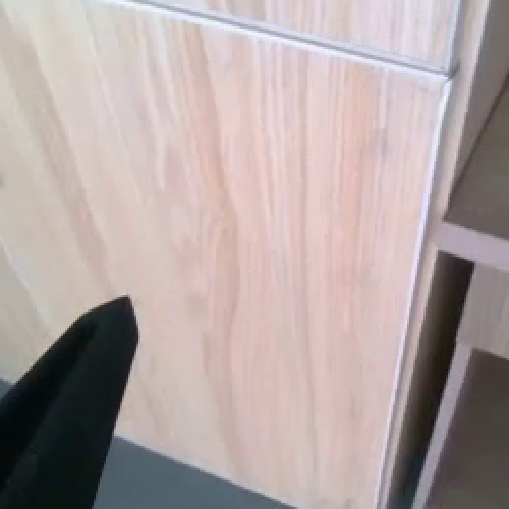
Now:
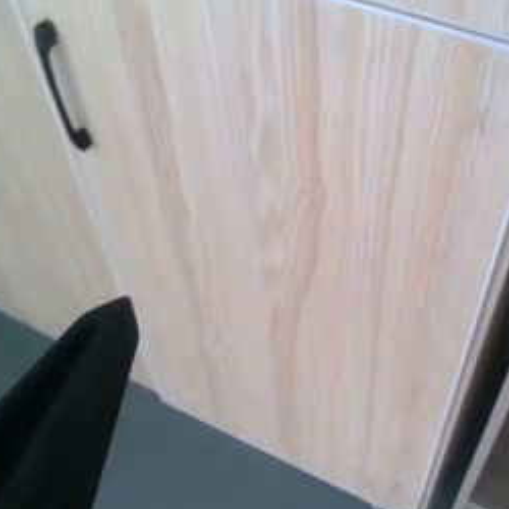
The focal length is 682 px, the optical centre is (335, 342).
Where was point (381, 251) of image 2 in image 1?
[301, 275]
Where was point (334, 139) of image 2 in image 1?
[239, 166]
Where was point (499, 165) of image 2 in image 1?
[406, 186]
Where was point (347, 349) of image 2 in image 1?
[281, 373]
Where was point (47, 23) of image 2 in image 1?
out of view
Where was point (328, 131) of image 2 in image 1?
[232, 159]
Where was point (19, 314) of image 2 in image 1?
out of view
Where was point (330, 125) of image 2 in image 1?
[233, 152]
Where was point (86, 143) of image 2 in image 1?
out of view
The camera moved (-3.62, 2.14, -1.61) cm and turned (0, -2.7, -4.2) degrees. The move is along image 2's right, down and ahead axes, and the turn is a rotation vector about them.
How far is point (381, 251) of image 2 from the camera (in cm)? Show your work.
Same point in image 1: (301, 275)
Lens distortion: small
With the camera's turn undone = (301, 275) rotated by (0, 2.7, 4.2) degrees = (338, 274)
Shift in x = 338 - 381 = -43 px
Pixels from centre = 338 - 335 = 3 px
Depth = (focal length * move right - pixels from centre * move ahead) / shift = (682 * (-3.62) - 3 * (-1.61)) / (-43) = (-2468.84 - (-4.83)) / (-43) = -2464.01 / (-43) = 57.3 cm
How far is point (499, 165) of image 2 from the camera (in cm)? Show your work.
Same point in image 1: (406, 186)
Lens distortion: small
With the camera's turn undone = (406, 186) rotated by (0, 2.7, 4.2) degrees = (450, 192)
Shift in x = 450 - 499 = -49 px
Pixels from centre = 450 - 335 = 115 px
Depth = (focal length * move right - pixels from centre * move ahead) / shift = (682 * (-3.62) - 115 * (-1.61)) / (-49) = (-2468.84 - (-185.15)) / (-49) = -2283.69 / (-49) = 46.6 cm
